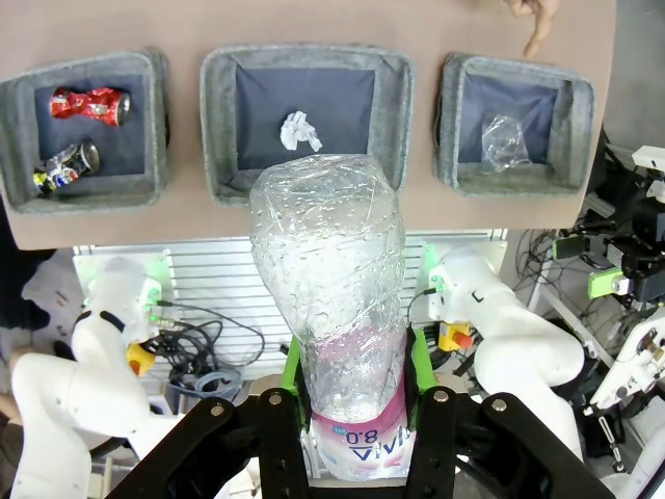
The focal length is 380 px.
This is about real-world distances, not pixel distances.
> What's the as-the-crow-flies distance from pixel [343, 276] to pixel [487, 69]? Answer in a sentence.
distance from pixel [343, 276] to pixel [487, 69] is roughly 56cm
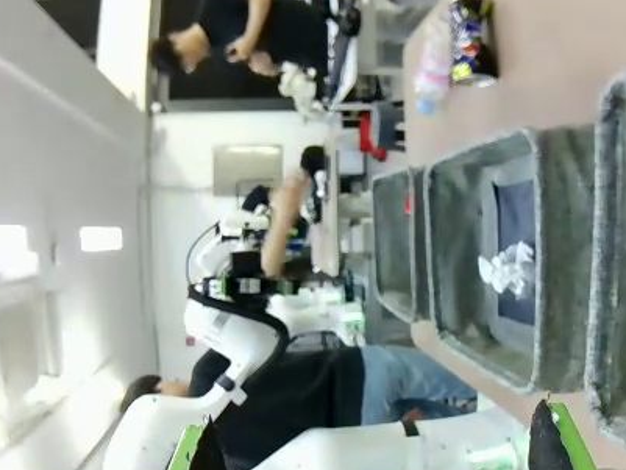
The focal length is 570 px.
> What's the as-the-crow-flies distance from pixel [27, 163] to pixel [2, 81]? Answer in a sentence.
distance from pixel [27, 163] to pixel [2, 81] is roughly 55cm
